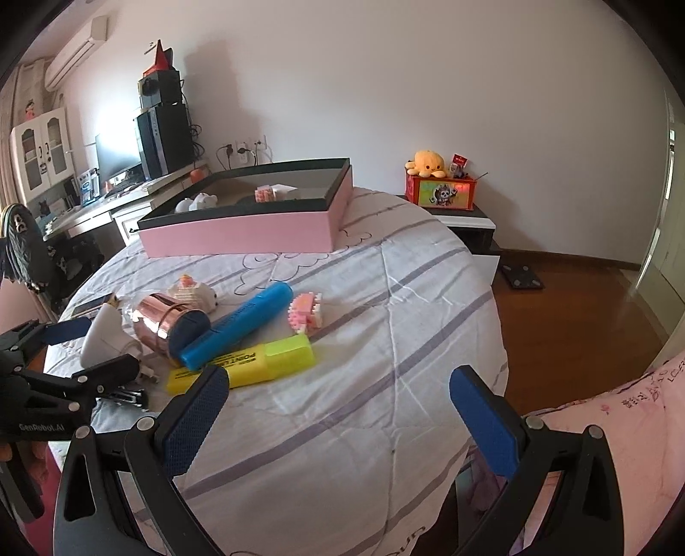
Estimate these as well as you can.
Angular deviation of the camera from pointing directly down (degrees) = 55
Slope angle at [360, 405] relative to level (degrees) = 0
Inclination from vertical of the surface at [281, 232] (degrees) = 1
